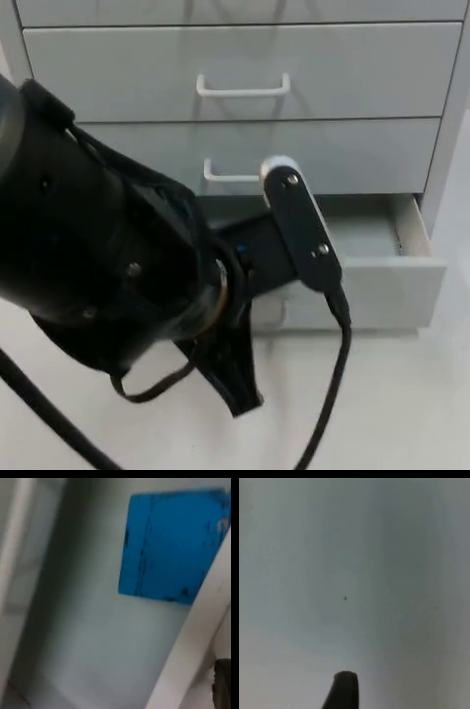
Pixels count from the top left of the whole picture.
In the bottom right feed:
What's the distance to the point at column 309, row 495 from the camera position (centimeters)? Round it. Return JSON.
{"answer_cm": 32}
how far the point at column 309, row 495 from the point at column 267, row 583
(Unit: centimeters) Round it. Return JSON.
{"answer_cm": 8}
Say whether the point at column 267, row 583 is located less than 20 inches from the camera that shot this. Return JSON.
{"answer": true}
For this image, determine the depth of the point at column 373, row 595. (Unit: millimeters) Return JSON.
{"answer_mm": 318}
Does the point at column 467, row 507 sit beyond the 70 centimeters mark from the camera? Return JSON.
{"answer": false}
